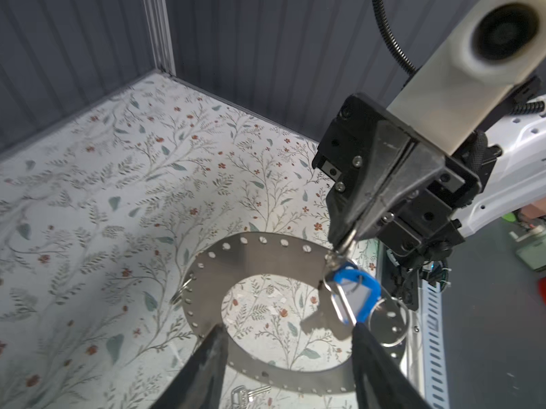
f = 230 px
Operator: Depth of the spot at pixel (526, 122) from the viewer?
A. 212 mm
B. 115 mm
Robot: A
Operator: Which sits further from the lens, the spot at pixel (190, 236) or the spot at pixel (172, 108)?
A. the spot at pixel (190, 236)
B. the spot at pixel (172, 108)
Robot: B
Operator: Seen from the camera, which is farther off, the spot at pixel (163, 194) or the spot at pixel (174, 344)?
A. the spot at pixel (174, 344)
B. the spot at pixel (163, 194)
Robot: B
Operator: The spot at pixel (499, 294) or the spot at pixel (289, 71): which one is nearer the camera?
A. the spot at pixel (499, 294)
B. the spot at pixel (289, 71)
Robot: A
Operator: Straight-line distance, the spot at pixel (190, 236) to the spot at pixel (172, 108)?
A. 356 mm
B. 170 mm
Robot: A
Operator: From the spot at pixel (526, 122), how far is the spot at pixel (499, 294)?
A. 228 mm
B. 804 mm
C. 428 mm
D. 122 mm
Robot: C
